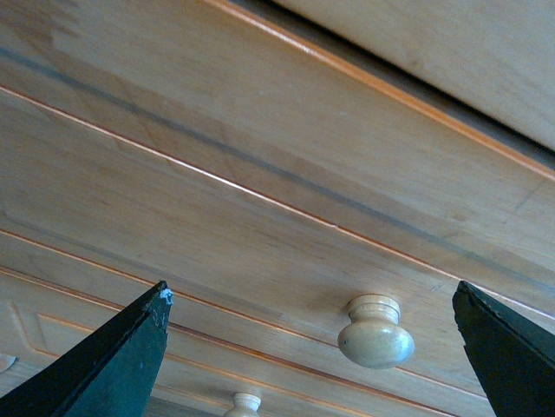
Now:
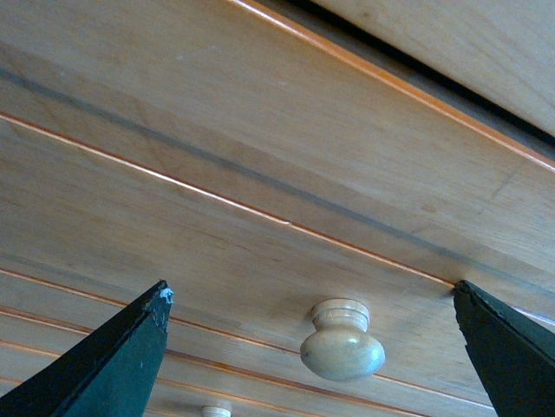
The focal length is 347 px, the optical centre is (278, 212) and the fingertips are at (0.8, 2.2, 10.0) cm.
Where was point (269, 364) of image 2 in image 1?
[302, 354]
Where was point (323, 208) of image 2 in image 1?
[367, 215]
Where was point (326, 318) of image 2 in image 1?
[362, 311]
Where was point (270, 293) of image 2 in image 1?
[312, 287]
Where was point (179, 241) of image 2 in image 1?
[238, 239]
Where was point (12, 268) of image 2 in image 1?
[90, 257]
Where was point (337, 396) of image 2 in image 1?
[363, 388]
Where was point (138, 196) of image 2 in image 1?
[208, 200]
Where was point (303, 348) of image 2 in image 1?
[342, 336]
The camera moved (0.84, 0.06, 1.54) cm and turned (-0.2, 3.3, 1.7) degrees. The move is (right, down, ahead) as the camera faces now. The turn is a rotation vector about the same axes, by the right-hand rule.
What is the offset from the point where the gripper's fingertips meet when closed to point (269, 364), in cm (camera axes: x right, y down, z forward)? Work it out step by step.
Match in image 1: (302, 354)
Lens distortion: small
With the camera's turn undone = (302, 354) rotated by (0.2, -3.3, -1.7) degrees = (286, 352)
Shift in x = 286 − 269 = 17 px
Pixels from centre = 286 − 278 = 8 px
Depth = (focal length × move right − pixels from centre × move ahead) ÷ shift = (347 × 0.84 − 8 × 1.54) ÷ 17 = (291.48 − 12.32) ÷ 17 = 279.16 ÷ 17 = 16.4 cm
Right of the camera = (x − centre x) × depth ÷ focal length = (269 − 278) × 16.4 ÷ 347 = -0.4 cm
Down from the camera = (y − centre y) × depth ÷ focal length = (364 − 212) × 16.4 ÷ 347 = 7.2 cm
From the fingertips = (right, down, depth) − fingertips = (-0.4, 7.2, 16.4) − (0.8, 2.2, 10.0) = (-1.2, 5.0, 6.4) cm
Between the fingers? no
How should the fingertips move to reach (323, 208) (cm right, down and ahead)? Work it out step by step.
Match in image 1: (367, 215)
Lens distortion: small
With the camera's turn undone = (367, 215) rotated by (0.2, -3.3, -1.7) degrees = (346, 211)
Shift in x = 346 − 323 = 23 px
Pixels from centre = 346 − 278 = 68 px
Depth = (focal length × move right − pixels from centre × move ahead) ÷ shift = (347 × 0.84 − 68 × 1.54) ÷ 23 = (291.48 − 104.72) ÷ 23 = 186.76 ÷ 23 = 8.1 cm
Right of the camera = (x − centre x) × depth ÷ focal length = (323 − 278) × 8.1 ÷ 347 = 1.1 cm
Down from the camera = (y − centre y) × depth ÷ focal length = (208 − 212) × 8.1 ÷ 347 = -0.1 cm
From the fingertips = (right, down, depth) − fingertips = (1.1, -0.1, 8.1) − (0.8, 2.2, 10.0) = (0.3, -2.3, -1.9) cm
Between the fingers? no
